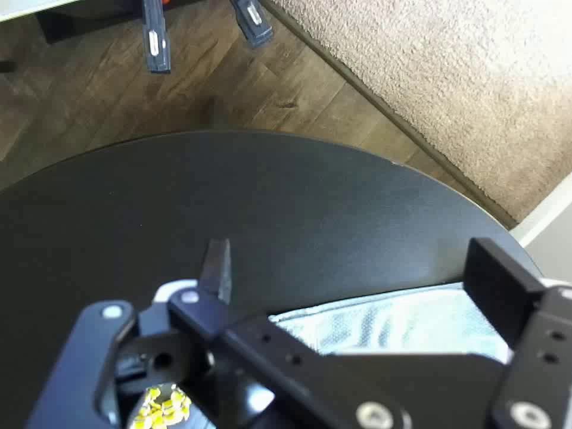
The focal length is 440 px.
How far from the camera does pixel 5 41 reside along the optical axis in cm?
117.1

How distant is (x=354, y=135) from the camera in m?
1.404

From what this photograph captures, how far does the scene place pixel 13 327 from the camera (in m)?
0.518

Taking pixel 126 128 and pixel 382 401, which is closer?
pixel 382 401

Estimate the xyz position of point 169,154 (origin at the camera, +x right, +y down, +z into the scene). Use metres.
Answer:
(-0.130, -0.067, 0.481)

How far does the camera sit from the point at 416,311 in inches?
23.70

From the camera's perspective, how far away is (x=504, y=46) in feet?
4.287

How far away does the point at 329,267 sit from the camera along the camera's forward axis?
55.7 centimetres

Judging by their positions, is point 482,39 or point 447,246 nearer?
point 447,246

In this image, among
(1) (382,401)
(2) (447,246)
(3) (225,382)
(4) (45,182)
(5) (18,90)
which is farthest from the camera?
(5) (18,90)

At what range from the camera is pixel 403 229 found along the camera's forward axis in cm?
55.7

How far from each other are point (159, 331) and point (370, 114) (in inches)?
53.18

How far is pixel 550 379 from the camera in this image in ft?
0.262

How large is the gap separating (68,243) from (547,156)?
1.464 metres

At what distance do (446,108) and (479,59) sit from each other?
0.159 m

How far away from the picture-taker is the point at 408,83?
131.5 centimetres

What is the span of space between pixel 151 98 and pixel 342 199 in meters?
0.943

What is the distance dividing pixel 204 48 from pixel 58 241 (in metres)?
0.915

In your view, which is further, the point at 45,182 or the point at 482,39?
the point at 482,39

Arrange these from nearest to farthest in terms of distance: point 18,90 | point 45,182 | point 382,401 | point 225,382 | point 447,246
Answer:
1. point 382,401
2. point 225,382
3. point 45,182
4. point 447,246
5. point 18,90

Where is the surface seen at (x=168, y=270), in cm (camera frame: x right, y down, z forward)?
(-14.3, 6.8, 52.4)

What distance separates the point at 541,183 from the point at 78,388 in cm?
165.6

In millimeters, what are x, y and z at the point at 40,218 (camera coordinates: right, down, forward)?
(-276, 5, 482)
